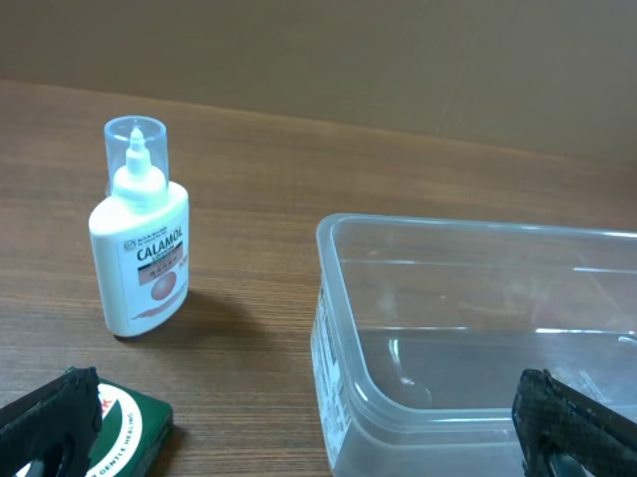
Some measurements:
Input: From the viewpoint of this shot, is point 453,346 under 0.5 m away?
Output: Yes
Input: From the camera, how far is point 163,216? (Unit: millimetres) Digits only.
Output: 237
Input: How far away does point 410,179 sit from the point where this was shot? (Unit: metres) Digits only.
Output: 0.51
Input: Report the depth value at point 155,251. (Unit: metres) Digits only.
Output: 0.24
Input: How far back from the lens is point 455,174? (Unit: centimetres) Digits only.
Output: 54
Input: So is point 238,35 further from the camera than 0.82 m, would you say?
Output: No
